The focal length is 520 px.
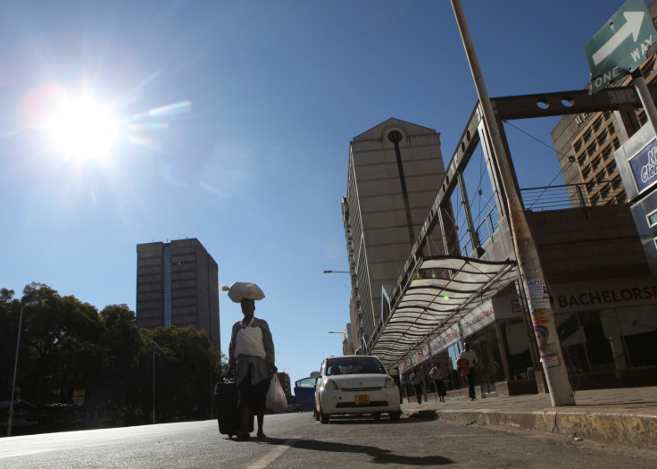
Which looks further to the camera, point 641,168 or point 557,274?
point 557,274

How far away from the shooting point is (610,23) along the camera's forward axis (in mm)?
8352

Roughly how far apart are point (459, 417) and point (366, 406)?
2.10m

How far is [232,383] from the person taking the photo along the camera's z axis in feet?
21.7

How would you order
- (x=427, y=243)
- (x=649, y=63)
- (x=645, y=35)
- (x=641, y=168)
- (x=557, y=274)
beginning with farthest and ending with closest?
(x=649, y=63)
(x=427, y=243)
(x=557, y=274)
(x=641, y=168)
(x=645, y=35)

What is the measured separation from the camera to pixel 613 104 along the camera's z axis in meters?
16.3

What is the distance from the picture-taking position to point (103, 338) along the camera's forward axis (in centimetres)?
4622

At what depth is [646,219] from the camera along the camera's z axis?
1156 centimetres

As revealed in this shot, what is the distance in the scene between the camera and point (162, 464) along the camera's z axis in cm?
416

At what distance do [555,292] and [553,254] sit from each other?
120 cm

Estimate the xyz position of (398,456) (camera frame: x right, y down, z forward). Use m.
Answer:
(0.57, 1.80, 4.27)

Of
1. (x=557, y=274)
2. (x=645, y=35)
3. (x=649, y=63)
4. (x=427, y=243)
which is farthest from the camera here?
(x=649, y=63)

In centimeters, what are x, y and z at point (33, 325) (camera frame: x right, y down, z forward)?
(-2216, 684, 3938)

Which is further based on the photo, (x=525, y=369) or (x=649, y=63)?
(x=649, y=63)

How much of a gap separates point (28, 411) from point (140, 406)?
19.7 metres

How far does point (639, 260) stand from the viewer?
1501 cm

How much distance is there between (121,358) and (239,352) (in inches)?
1803

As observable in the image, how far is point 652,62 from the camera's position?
227 ft

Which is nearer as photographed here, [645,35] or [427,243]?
[645,35]

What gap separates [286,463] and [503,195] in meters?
12.1

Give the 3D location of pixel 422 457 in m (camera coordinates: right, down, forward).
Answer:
(0.73, 1.74, 4.09)

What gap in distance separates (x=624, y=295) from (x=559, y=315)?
6.36ft

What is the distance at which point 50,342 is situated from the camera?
4162 cm
